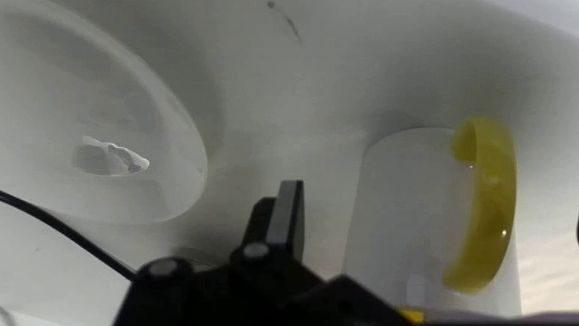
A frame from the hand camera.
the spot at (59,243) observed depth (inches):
17.6
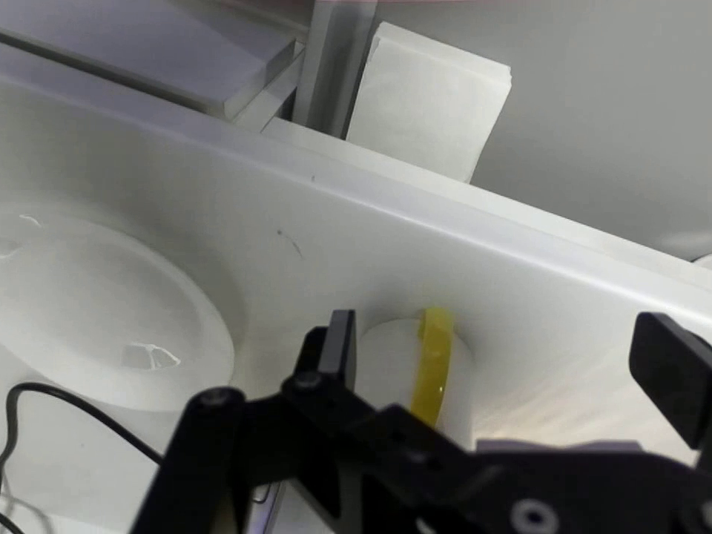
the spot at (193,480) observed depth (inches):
3.4
